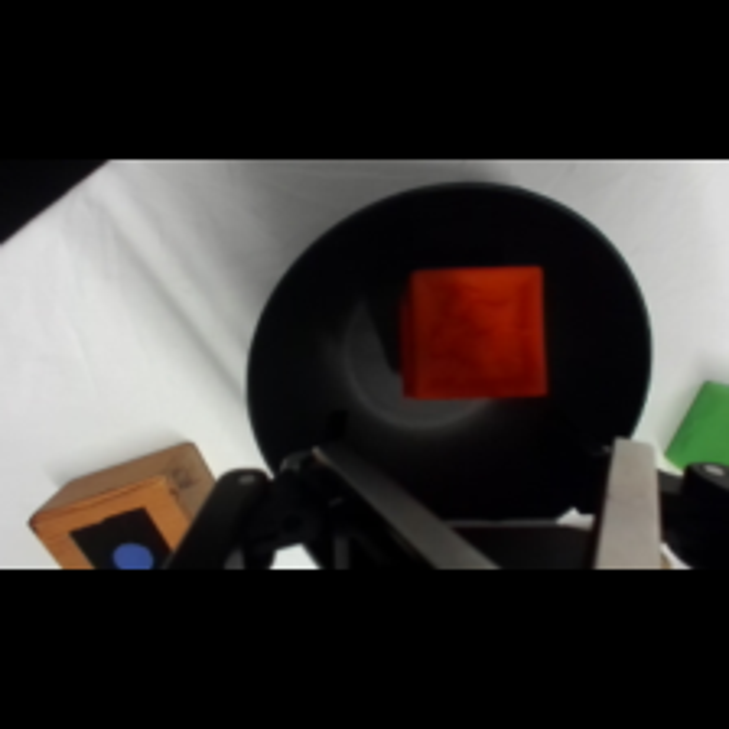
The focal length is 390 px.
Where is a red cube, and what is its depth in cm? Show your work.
Position in the image: (473, 333)
Opposite edges: (473, 268), (473, 398)
Size in pixels = 398 − 268 = 130 px
True size ≈ 5.1 cm
Depth = focal length × true size / size in pixels = 390 × 5.1 / 130 = 15.3 cm
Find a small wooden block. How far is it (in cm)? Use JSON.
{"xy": [122, 519], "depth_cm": 21.6}
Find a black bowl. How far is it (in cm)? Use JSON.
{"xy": [310, 349], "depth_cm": 20.5}
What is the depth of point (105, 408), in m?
0.23
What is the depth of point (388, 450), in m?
0.23
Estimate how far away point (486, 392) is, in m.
0.16
